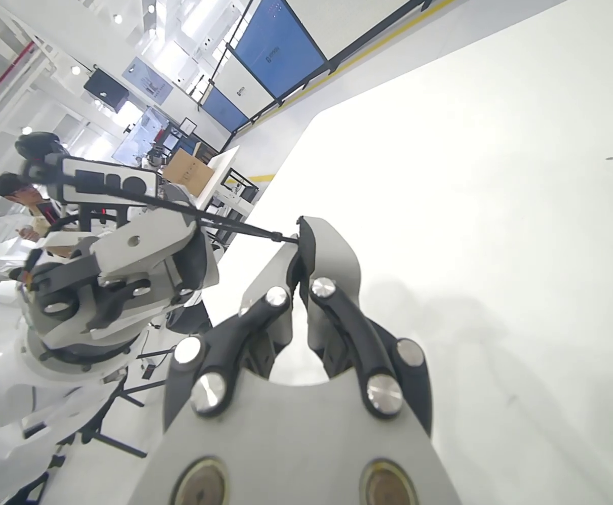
Can you tell me whether the spot at pixel column 181, row 25 or the spot at pixel column 116, row 148 is closer to the camera?
It's the spot at pixel column 181, row 25.
What's the depth to the spot at pixel column 429, row 126?
The spot at pixel column 429, row 126 sits about 0.29 m away.
distance camera the spot at pixel column 143, row 227
The spot at pixel column 143, row 227 sits about 0.11 m away.
Of the spot at pixel column 186, row 72 and the spot at pixel column 442, row 209, which is a longer way from the camera?
The spot at pixel column 186, row 72 is the farther one.
How far is the spot at pixel column 291, row 132 from me, looking through this camera?
Its depth is about 2.56 m.
